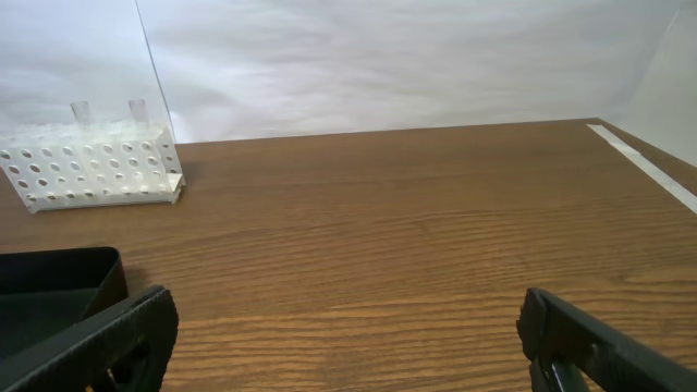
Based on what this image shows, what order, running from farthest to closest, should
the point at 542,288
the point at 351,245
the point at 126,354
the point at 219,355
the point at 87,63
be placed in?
the point at 87,63, the point at 351,245, the point at 542,288, the point at 219,355, the point at 126,354

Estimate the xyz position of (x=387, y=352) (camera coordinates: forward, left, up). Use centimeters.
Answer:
(27.1, -2.9, -11.7)

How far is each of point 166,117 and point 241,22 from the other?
7.81 inches

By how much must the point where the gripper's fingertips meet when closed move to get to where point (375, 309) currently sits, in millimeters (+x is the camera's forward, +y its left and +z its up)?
(209, -22, -66)

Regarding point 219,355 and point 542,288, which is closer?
point 219,355

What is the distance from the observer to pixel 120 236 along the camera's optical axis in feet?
1.312

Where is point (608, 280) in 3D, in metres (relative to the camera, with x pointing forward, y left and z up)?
(0.330, -0.243, -0.075)

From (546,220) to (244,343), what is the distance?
1.142ft

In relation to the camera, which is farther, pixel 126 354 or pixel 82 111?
pixel 82 111

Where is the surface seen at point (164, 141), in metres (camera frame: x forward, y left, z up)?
(0.431, 0.224, 0.072)

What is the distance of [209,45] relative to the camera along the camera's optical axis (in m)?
0.533

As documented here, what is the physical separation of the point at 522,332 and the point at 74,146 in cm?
48.8

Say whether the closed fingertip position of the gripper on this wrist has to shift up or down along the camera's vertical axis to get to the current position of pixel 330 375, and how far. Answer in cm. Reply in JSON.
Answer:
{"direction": "down", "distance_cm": 9.8}

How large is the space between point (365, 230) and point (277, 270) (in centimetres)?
10.8

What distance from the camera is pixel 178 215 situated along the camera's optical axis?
0.432m

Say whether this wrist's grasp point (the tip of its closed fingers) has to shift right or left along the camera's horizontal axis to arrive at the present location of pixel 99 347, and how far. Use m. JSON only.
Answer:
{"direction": "left", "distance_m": 0.049}

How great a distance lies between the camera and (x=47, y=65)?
0.522 meters

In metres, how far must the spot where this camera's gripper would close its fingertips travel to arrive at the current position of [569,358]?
0.052

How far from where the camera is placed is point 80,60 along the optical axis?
523mm

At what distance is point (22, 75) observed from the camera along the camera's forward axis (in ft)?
1.729

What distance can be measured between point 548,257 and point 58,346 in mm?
389

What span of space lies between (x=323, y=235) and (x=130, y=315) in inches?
12.38

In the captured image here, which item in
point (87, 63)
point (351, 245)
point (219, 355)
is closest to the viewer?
point (219, 355)

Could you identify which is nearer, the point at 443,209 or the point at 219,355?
the point at 219,355

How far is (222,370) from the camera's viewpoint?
0.260m

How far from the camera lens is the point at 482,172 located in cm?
50.4

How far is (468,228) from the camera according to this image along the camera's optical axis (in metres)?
0.400
